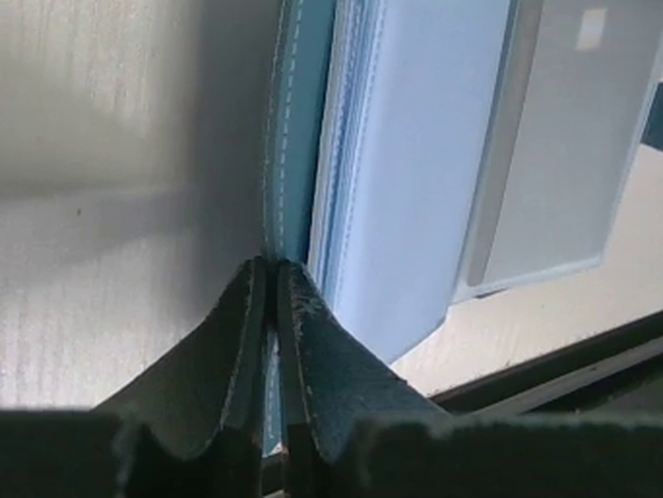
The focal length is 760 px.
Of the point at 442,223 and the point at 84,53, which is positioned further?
the point at 442,223

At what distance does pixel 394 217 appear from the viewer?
16.4cm

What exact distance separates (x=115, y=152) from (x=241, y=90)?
0.095ft

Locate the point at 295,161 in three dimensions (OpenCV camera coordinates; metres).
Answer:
(-0.007, -0.016, 0.141)

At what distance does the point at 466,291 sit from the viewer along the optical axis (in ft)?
0.663

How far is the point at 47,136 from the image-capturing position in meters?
0.130

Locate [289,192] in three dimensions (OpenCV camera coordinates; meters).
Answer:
(-0.008, -0.011, 0.143)

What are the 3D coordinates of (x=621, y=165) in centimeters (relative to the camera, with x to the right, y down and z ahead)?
(8.3, -2.4, 22.4)

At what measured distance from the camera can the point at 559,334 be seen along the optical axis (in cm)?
29.0

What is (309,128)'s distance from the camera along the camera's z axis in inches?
5.49

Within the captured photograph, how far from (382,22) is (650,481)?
112 millimetres

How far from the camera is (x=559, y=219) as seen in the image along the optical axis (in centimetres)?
21.6

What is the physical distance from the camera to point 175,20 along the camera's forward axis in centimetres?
13.5

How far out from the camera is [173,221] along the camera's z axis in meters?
0.155

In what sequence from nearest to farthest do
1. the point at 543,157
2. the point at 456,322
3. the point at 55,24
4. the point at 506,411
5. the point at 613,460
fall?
the point at 613,460 → the point at 55,24 → the point at 543,157 → the point at 456,322 → the point at 506,411

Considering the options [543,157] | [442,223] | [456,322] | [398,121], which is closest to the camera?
[398,121]

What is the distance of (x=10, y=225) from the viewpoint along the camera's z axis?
133mm

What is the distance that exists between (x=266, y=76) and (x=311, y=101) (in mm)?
21

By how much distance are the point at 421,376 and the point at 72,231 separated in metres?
0.134

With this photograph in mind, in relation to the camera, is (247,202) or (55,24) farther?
(247,202)

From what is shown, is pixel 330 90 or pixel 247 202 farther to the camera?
pixel 247 202

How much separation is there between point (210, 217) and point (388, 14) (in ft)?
0.188

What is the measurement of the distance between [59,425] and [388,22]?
114 millimetres
